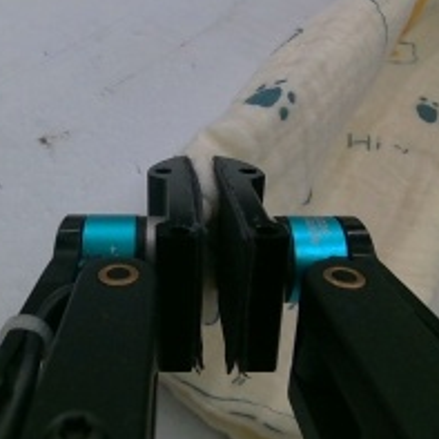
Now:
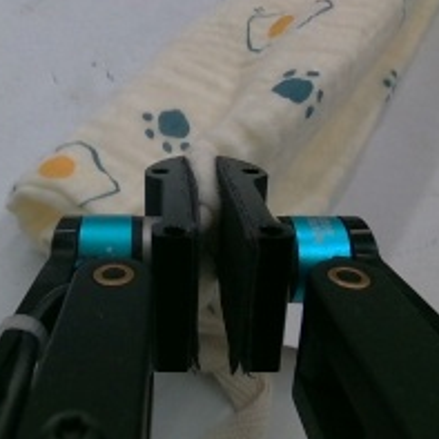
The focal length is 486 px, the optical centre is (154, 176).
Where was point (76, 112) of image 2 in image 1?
hidden
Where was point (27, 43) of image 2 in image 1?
[110, 128]
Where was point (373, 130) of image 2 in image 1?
out of view
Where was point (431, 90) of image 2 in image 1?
out of view
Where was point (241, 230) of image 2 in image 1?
on the gripper
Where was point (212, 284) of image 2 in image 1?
moved
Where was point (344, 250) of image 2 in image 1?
on the gripper
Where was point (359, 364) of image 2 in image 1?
on the gripper
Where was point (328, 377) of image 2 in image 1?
on the gripper
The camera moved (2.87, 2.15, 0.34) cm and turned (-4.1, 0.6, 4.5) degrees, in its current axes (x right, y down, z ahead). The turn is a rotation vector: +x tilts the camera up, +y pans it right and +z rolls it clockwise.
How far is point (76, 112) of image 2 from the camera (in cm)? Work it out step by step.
Same point in image 1: hidden, so can't triangulate
Depth: about 17.5 cm
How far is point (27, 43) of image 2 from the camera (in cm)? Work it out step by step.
Same point in image 1: (110, 128)
Lens distortion: small
With the camera's turn undone = (110, 128) rotated by (4.1, -0.6, -4.5) degrees = (99, 96)
Parallax in x = 99 - 27 = 72 px
Pixels from centre = 99 - 154 = -55 px
Depth = (focal length * move right - pixels from centre * move ahead) / parallax = (486 * 2.87 - (-55) * 0.34) / 72 = (1394.82 - (-18.7)) / 72 = 1413.52 / 72 = 19.6 cm
